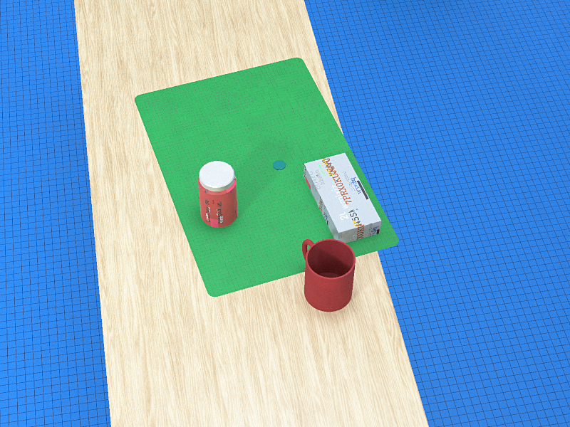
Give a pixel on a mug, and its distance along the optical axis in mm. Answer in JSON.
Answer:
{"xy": [328, 265], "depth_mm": 1978}

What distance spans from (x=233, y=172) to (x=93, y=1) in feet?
2.393

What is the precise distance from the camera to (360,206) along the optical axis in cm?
204.7

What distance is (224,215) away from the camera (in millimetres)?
2030

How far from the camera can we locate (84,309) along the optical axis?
270.8 centimetres

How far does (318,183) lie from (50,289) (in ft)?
3.193

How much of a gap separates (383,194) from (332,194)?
91.0 cm

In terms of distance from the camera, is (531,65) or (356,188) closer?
(356,188)

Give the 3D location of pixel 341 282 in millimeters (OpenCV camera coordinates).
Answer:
(100, 121, 1878)

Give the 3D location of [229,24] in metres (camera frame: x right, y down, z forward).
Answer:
(-0.126, -0.431, 2.432)

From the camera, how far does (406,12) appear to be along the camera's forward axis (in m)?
3.438

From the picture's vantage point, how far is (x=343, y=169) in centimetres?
210.7

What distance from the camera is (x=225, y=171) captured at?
1989 mm

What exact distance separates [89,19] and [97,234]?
0.626 metres

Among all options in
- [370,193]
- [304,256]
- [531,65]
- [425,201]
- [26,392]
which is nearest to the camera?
[304,256]

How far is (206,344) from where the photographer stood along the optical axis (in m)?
1.897

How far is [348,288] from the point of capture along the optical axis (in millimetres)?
1911

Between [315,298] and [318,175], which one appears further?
[318,175]
